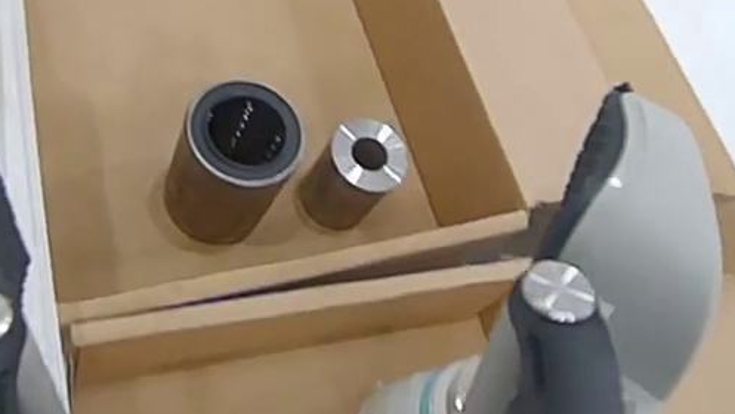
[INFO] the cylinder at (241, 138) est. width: 4.5cm
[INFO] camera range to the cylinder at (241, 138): 31.6cm
